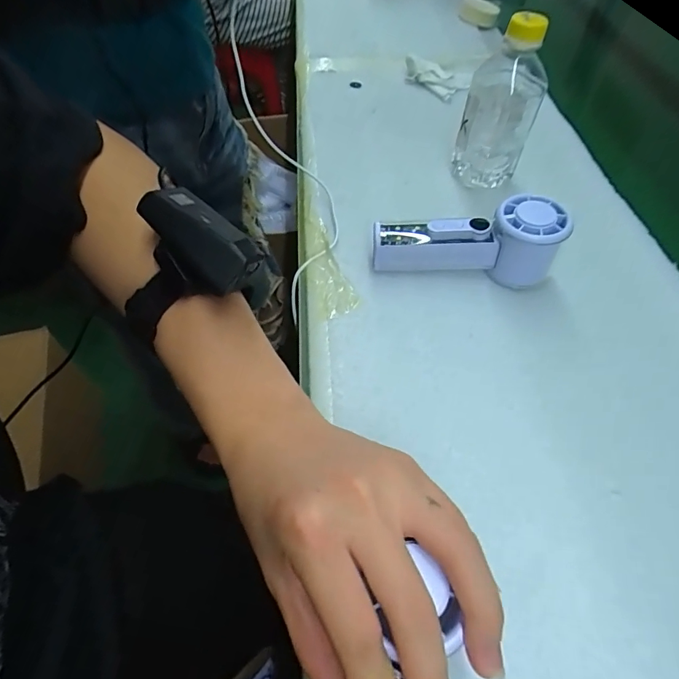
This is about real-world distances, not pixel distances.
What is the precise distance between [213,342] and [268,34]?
5.276ft

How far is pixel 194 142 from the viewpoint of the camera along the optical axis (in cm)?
48.1

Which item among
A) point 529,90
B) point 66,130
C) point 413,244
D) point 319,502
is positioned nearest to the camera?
point 319,502

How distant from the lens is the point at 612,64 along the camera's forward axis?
1.030 m

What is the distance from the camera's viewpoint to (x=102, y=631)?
37.4 cm

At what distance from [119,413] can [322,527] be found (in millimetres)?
953

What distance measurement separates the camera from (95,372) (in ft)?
3.227

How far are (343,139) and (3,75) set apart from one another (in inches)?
21.52

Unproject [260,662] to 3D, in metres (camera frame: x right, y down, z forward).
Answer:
(-0.068, 0.278, 0.383)

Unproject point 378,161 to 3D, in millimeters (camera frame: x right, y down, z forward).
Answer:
(67, -308, 752)

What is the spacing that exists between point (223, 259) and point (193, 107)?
1.037 feet

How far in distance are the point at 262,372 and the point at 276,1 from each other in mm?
1655

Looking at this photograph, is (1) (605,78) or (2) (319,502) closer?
(2) (319,502)

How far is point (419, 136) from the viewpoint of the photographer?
67.1 centimetres

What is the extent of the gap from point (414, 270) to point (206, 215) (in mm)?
192

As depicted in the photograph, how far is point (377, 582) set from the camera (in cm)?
17.1

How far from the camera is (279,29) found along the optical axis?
140.8cm

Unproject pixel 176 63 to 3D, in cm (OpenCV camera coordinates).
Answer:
(-15.4, -26.0, 41.2)

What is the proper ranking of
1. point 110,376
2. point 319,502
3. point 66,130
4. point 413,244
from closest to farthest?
1. point 319,502
2. point 66,130
3. point 413,244
4. point 110,376

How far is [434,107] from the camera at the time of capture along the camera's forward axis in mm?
598

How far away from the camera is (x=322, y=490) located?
0.185m

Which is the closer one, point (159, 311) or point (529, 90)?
point (159, 311)

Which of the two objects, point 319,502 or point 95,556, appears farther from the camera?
point 95,556
